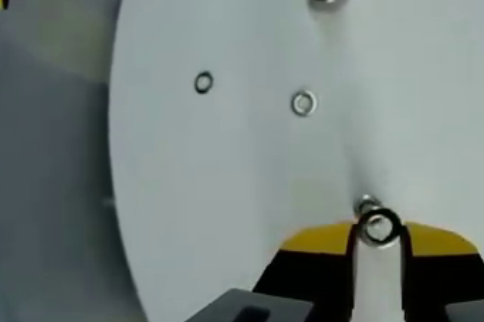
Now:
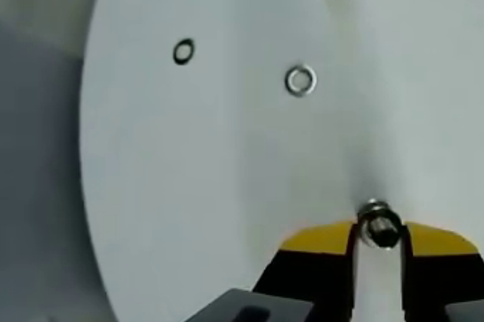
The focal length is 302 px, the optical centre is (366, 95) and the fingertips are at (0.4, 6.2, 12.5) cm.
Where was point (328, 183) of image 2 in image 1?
[328, 190]
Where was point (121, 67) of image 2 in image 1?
[146, 96]
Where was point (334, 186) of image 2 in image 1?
[334, 192]
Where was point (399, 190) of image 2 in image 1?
[394, 194]
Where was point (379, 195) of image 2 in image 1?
[378, 197]
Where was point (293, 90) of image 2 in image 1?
[298, 111]
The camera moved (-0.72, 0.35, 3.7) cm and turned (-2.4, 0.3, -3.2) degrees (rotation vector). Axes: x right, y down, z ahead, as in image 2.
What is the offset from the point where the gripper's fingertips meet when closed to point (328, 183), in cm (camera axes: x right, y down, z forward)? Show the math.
In image 1: (328, 190)
Lens distortion: too large to triangulate
Depth ~ 16.0 cm
Right of the camera ~ -2.1 cm
Down from the camera ~ 4.9 cm
Offset = (right, down, depth) - fingertips = (-2.1, 4.9, 16.0) - (0.4, 6.2, 12.5) = (-2.5, -1.3, 3.5) cm
Between the fingers? no
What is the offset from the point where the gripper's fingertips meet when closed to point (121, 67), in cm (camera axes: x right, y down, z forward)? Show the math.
In image 1: (146, 96)
Lens distortion: too large to triangulate
Depth ~ 17.0 cm
Right of the camera ~ -18.3 cm
Down from the camera ~ -2.1 cm
Offset = (right, down, depth) - fingertips = (-18.3, -2.1, 17.0) - (0.4, 6.2, 12.5) = (-18.7, -8.3, 4.5) cm
Between the fingers? no
